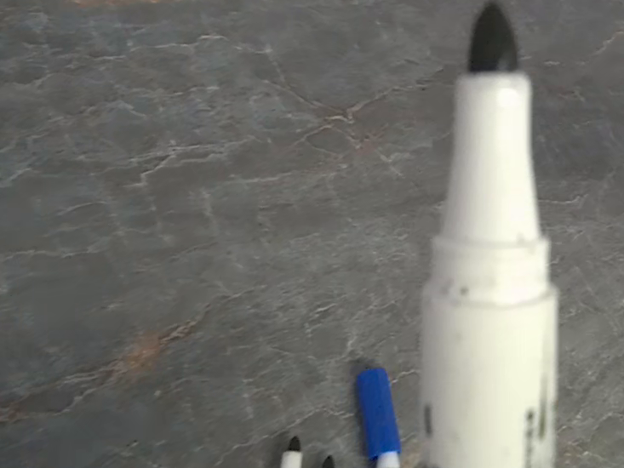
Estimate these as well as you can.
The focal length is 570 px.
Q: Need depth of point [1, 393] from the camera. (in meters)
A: 0.230
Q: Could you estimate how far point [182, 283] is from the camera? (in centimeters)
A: 26.0
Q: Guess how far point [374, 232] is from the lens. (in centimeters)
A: 28.8
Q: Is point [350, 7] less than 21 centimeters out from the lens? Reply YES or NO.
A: NO
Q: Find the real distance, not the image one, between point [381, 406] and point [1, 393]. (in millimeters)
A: 132
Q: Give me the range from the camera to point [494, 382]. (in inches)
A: 1.9
